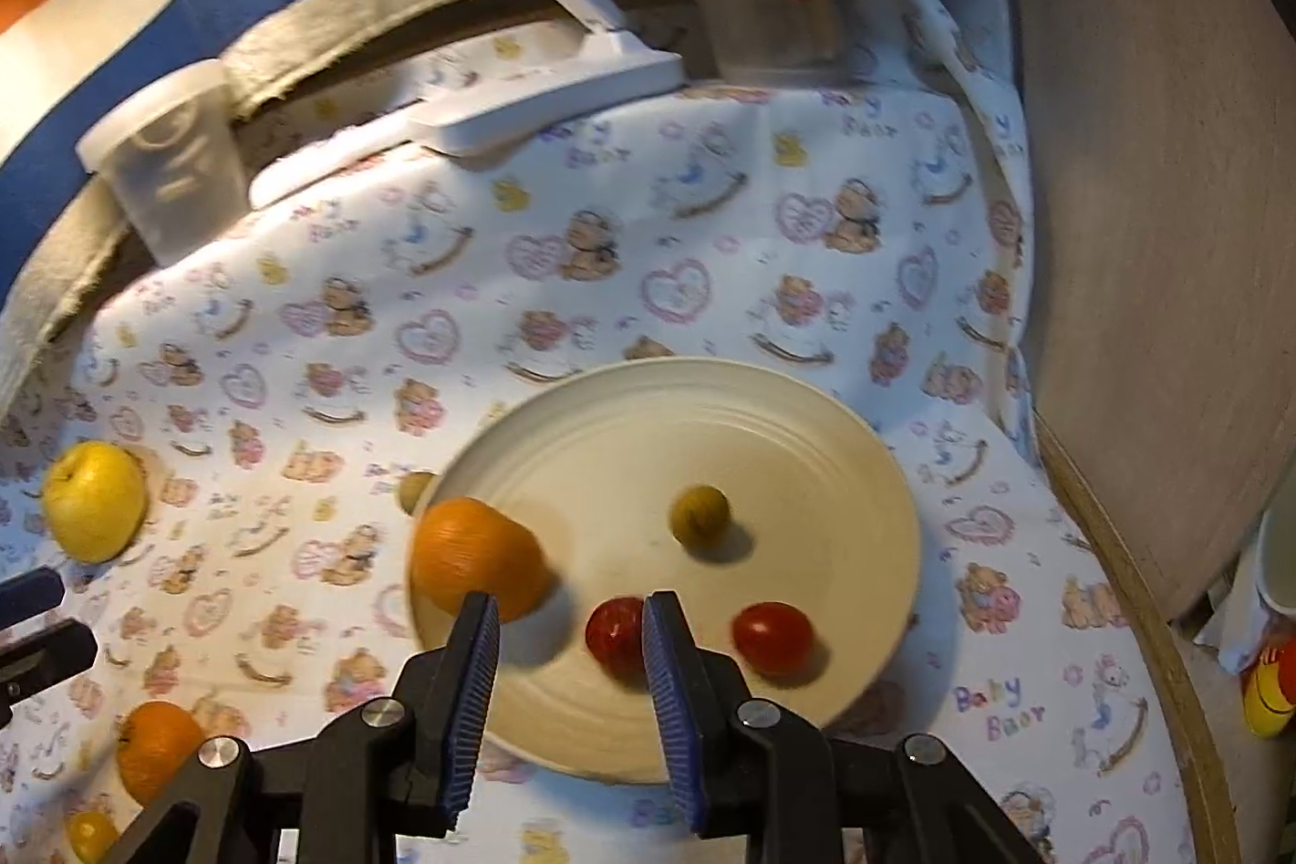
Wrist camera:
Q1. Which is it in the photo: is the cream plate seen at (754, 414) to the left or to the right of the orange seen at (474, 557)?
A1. right

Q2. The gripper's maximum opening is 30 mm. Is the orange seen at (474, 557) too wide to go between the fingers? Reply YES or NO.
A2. YES

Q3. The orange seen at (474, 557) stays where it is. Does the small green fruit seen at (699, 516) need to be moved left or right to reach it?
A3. left

